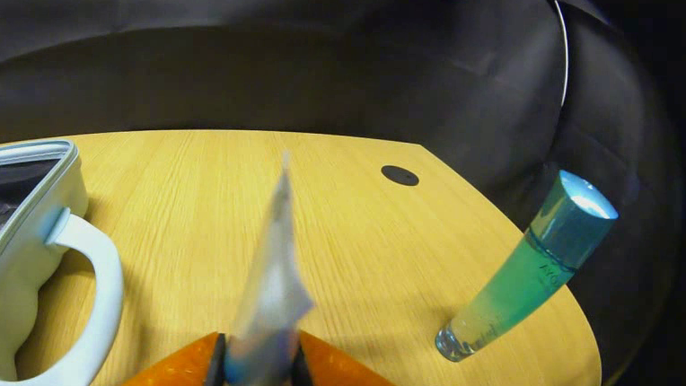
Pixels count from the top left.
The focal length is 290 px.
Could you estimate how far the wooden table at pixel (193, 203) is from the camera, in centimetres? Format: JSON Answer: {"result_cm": 23.0}
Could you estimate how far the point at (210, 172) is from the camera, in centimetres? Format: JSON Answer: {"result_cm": 28.1}
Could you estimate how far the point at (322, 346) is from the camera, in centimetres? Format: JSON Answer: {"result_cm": 11.7}
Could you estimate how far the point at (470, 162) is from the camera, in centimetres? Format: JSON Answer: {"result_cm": 57.6}
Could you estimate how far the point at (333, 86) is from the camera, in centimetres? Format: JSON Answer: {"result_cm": 40.7}
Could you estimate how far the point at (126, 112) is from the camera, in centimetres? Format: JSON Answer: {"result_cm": 31.3}
